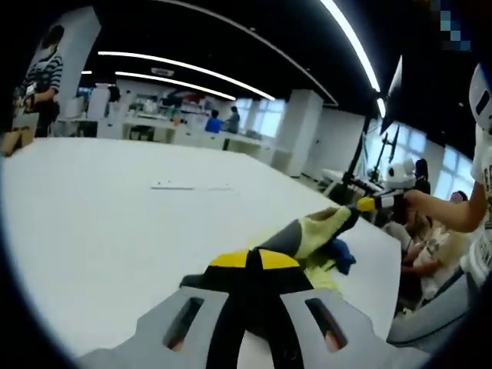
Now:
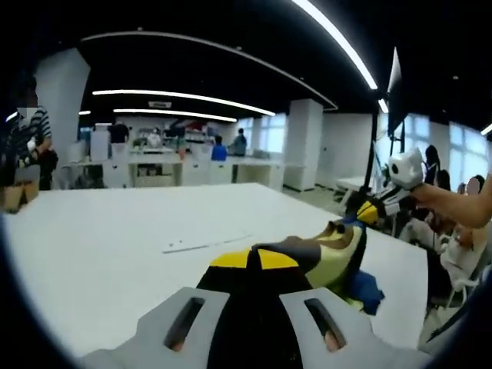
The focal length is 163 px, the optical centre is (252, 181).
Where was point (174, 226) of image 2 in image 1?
[164, 171]
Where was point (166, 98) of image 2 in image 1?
[169, 66]
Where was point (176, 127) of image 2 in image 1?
[174, 97]
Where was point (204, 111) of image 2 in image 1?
[205, 85]
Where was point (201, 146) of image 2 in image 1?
[197, 116]
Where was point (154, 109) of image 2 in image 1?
[156, 76]
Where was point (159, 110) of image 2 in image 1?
[160, 77]
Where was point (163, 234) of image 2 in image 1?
[153, 175]
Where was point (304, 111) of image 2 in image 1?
[303, 102]
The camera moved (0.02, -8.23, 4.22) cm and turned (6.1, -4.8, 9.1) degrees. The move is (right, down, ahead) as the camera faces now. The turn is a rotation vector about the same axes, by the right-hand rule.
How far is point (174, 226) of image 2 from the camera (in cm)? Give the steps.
In image 1: (164, 171)
Lens distortion: too large to triangulate
Depth ≈ 47.2 cm
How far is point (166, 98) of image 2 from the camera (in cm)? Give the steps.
In image 1: (169, 66)
Lens distortion: too large to triangulate
Depth ≈ 418.6 cm
